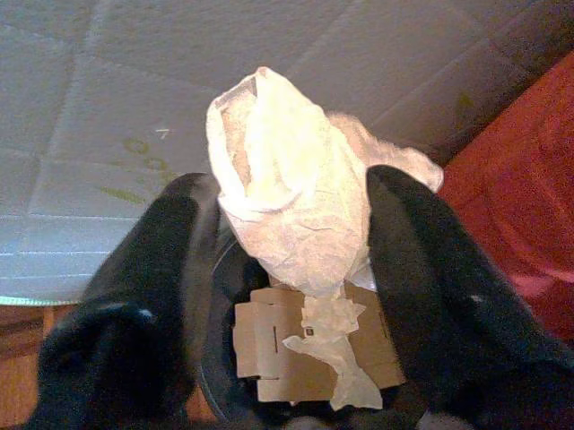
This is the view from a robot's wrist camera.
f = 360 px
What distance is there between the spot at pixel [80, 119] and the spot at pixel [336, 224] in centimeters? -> I get 17.4 centimetres.
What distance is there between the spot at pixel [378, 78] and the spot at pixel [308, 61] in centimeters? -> I get 5.5 centimetres.
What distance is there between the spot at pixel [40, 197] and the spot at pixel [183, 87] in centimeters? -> I get 15.8 centimetres.
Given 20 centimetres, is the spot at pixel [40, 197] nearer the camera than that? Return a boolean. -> False
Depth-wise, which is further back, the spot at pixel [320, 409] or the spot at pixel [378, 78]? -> The spot at pixel [320, 409] is the more distant one.
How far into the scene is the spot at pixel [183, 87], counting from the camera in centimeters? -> 19.3 centimetres, roughly.
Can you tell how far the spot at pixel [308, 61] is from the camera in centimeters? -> I'd estimate 19.8 centimetres.
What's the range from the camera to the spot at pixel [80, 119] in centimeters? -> Approximately 19.8 centimetres.
